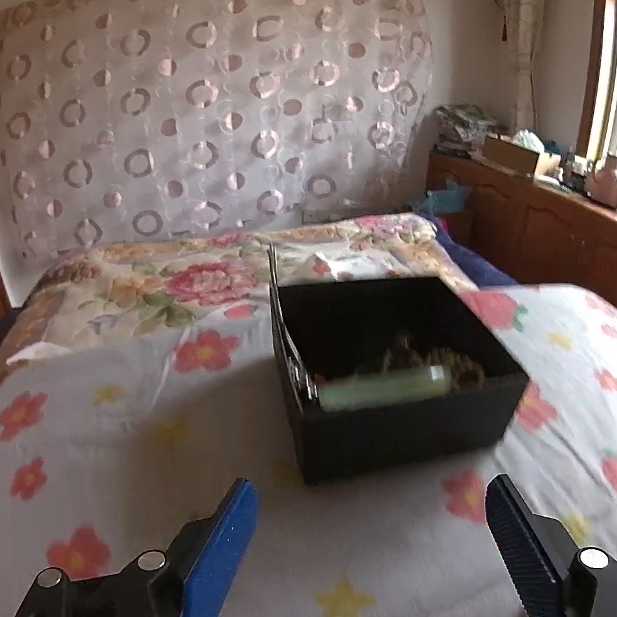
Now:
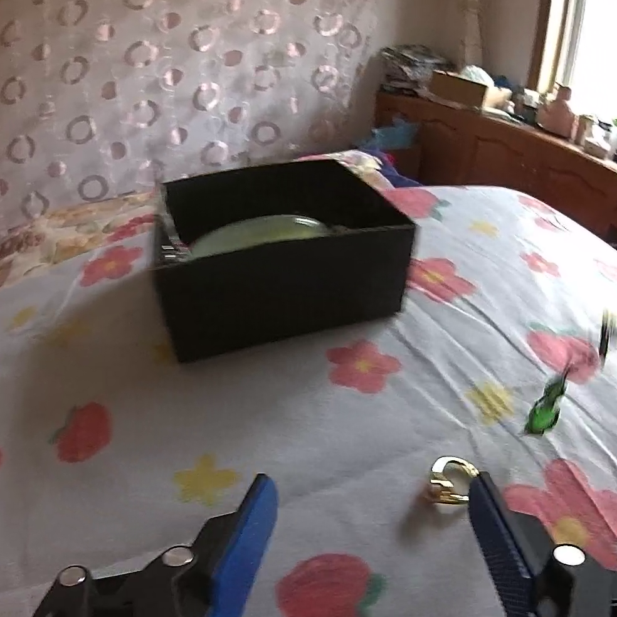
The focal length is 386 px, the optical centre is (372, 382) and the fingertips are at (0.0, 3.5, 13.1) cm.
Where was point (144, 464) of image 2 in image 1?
[283, 585]
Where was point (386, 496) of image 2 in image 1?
[494, 614]
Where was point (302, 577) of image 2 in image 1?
out of view
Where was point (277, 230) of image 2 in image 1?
[418, 384]
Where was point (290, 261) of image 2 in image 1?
[426, 412]
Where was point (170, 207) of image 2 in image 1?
[284, 315]
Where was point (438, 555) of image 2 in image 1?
out of view
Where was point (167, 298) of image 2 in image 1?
[305, 436]
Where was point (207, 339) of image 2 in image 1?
[334, 467]
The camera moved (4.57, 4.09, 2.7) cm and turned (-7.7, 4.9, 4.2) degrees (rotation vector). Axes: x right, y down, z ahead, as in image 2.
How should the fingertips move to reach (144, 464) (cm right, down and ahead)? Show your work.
Same point in image 1: (283, 585)
Lens distortion: too large to triangulate
Depth by eye ≈ 13.9 cm
Right of the camera ≈ -9.6 cm
Down from the camera ≈ 3.5 cm
Offset = (right, down, depth) − fingertips = (-9.6, 3.5, 13.9) − (0.0, 3.5, 13.1) = (-9.6, 0.0, 0.8) cm
Would the fingertips close on that exact spot? no
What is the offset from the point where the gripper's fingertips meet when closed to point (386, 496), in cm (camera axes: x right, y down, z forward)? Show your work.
Same point in image 1: (494, 614)
Lens distortion: too large to triangulate
Depth by eye ≈ 14.3 cm
Right of the camera ≈ 0.5 cm
Down from the camera ≈ 4.4 cm
Offset = (right, down, depth) − fingertips = (0.5, 4.4, 14.3) − (0.0, 3.5, 13.1) = (0.5, 0.9, 1.2) cm
Would the fingertips close on that exact spot? maybe
